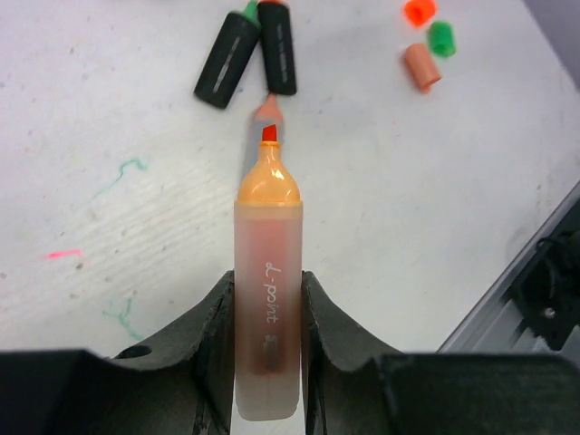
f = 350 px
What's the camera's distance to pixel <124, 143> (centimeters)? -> 21.6 centimeters
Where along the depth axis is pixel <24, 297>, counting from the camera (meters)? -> 0.177 meters
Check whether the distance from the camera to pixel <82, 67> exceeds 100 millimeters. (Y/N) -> Y
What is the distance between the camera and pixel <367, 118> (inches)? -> 12.0 inches
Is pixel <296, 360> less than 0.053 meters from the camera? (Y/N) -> N
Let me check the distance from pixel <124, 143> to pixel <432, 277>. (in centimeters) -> 25.0 centimeters
